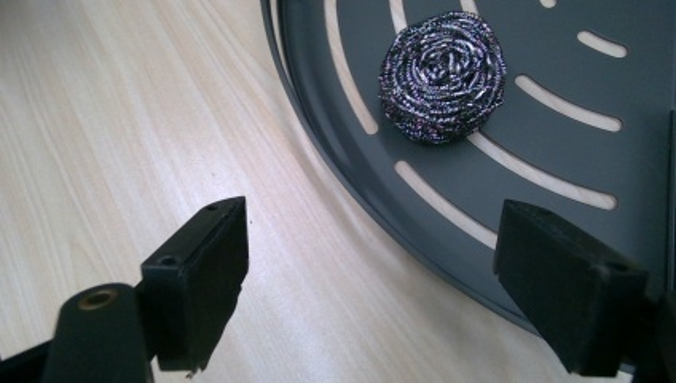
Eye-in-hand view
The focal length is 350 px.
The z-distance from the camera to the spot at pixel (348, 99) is 0.201 m.
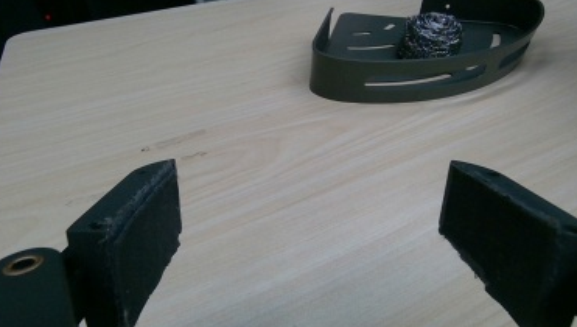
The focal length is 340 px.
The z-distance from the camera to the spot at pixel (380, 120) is 0.282 m.
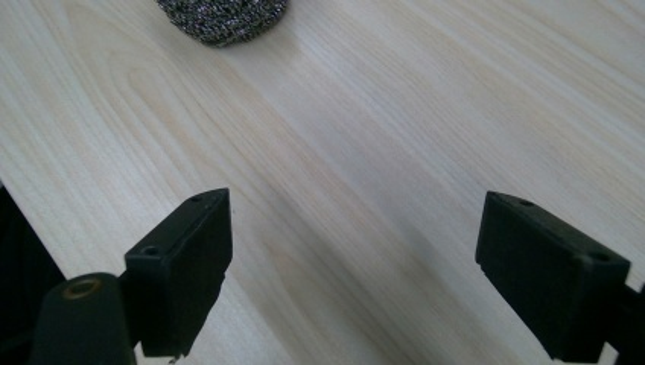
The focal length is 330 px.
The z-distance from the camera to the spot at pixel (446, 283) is 0.123 m.
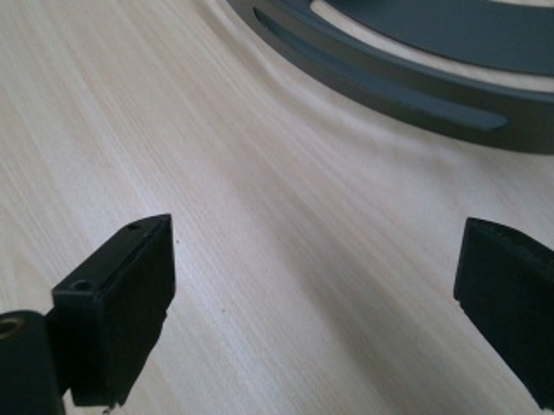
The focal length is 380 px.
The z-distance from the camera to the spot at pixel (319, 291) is 0.156 m.
